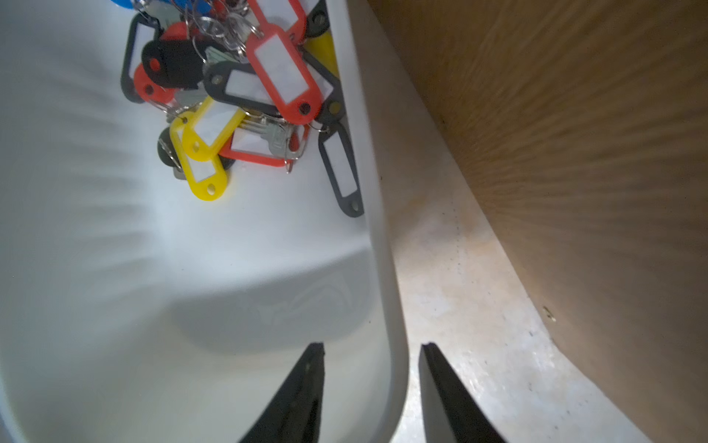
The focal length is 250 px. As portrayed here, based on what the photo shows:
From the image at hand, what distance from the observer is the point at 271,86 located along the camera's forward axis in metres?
0.117

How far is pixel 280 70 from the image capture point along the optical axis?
0.116 metres

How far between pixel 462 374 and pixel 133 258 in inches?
8.00

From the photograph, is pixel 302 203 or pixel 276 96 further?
pixel 302 203

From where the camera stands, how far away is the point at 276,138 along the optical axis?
13.6cm

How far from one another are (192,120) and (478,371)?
20.1cm

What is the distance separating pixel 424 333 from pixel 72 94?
0.766 ft

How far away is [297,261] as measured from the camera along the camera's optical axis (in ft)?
0.483

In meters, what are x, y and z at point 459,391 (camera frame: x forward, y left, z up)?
(0.065, -0.026, -0.043)

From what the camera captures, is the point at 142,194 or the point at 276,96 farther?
the point at 142,194

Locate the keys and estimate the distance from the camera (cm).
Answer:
[245, 95], 12.3 cm

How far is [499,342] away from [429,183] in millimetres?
89

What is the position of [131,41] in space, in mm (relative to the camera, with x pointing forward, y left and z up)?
(132, 124, 88)

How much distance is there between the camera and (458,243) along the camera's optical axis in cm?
13.4

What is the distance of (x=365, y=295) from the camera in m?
0.143

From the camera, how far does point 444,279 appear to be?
13.7 cm

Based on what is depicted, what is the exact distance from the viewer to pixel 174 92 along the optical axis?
13.4 cm
